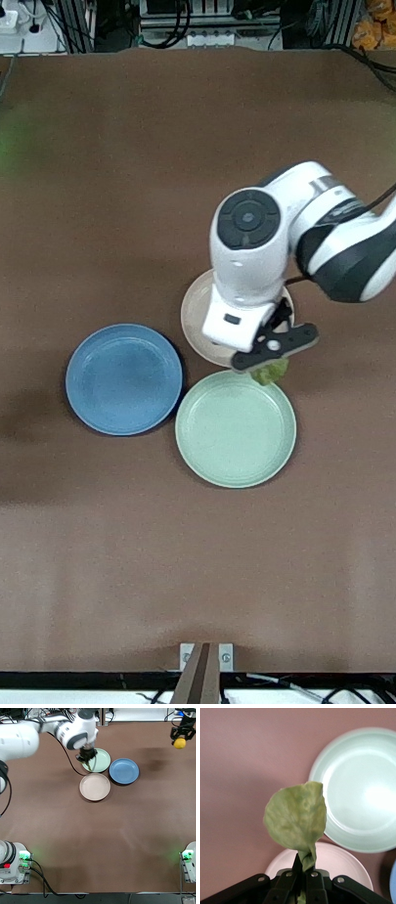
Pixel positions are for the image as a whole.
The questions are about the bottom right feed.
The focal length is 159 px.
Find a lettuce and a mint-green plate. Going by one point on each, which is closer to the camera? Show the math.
Lettuce: at (295, 820), depth ≈ 13.2 cm
Mint-green plate: at (371, 787), depth ≈ 27.0 cm
Compare the depths: 13.2 < 27.0
Closer to the camera: lettuce
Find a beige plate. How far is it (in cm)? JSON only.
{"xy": [339, 861], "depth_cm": 28.5}
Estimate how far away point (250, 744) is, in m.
0.28
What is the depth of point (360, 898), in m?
0.09
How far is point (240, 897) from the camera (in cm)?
9.3
